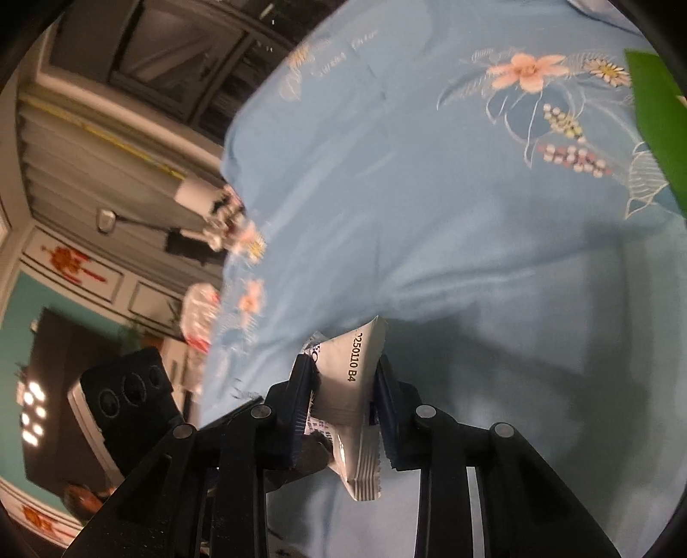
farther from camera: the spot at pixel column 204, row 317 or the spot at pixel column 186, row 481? spot at pixel column 204, row 317
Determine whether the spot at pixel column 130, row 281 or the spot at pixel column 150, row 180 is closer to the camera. spot at pixel column 150, row 180
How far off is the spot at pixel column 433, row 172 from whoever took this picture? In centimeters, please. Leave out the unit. 22.7
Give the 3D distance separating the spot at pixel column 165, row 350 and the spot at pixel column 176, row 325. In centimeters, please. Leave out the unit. 34.4
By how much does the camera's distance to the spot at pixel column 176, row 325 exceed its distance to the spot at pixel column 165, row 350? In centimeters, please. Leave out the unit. 29.3
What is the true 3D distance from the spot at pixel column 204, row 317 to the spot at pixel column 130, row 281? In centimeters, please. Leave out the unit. 175.4
